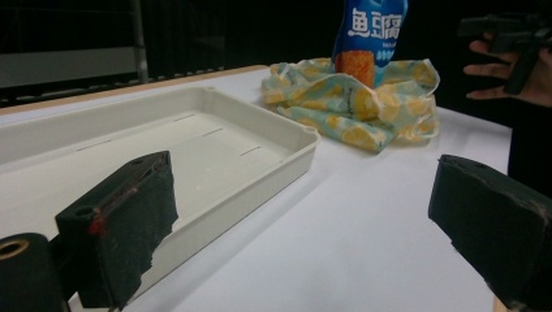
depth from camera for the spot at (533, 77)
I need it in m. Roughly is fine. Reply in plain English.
About 0.43 metres.
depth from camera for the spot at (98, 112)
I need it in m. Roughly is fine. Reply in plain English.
About 0.30 metres.
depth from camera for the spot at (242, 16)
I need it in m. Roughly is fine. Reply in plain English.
About 1.50 metres.
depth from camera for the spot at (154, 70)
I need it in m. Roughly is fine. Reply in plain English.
About 2.29 metres.
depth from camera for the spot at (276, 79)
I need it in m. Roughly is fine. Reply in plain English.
About 0.43 metres.
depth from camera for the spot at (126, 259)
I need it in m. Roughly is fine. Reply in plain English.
About 0.07 metres.
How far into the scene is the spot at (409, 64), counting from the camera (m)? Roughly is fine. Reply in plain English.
That's 0.50 metres.
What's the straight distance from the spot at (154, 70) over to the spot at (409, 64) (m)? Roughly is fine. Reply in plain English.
Around 2.23 metres.
